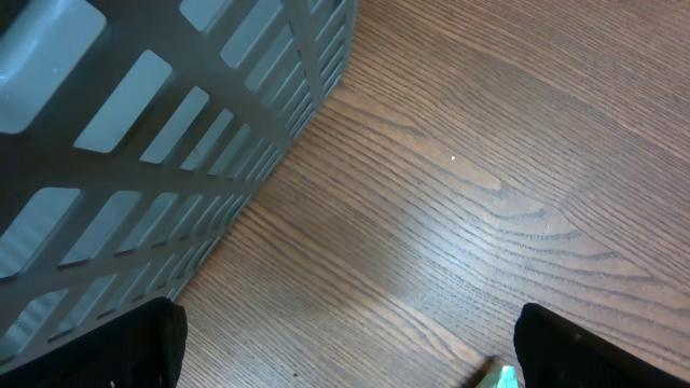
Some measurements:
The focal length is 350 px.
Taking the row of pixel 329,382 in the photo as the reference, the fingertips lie above it.
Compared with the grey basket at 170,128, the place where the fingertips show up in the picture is lower.
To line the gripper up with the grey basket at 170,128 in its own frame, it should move 6 centimetres to the left and 4 centimetres up.
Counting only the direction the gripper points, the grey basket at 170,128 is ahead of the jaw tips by 4 centimetres.
